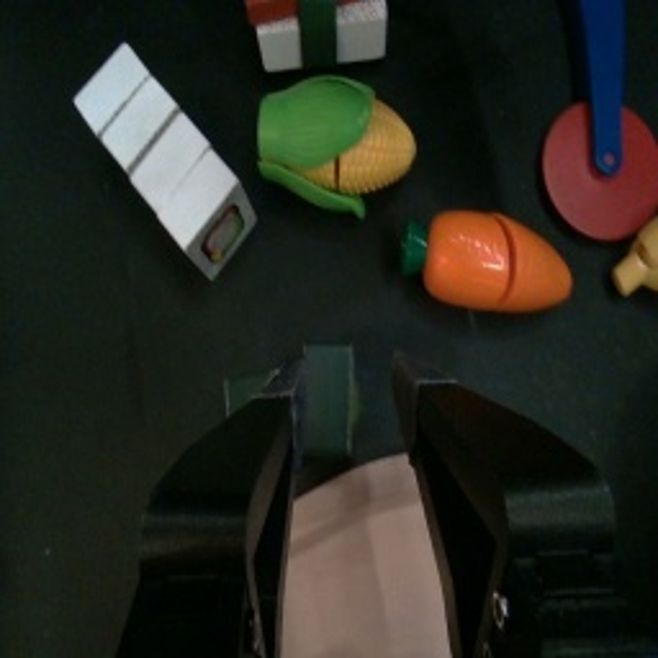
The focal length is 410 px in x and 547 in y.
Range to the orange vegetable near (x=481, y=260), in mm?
I'd estimate 184 millimetres.
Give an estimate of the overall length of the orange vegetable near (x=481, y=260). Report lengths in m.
Roughly 0.078 metres.
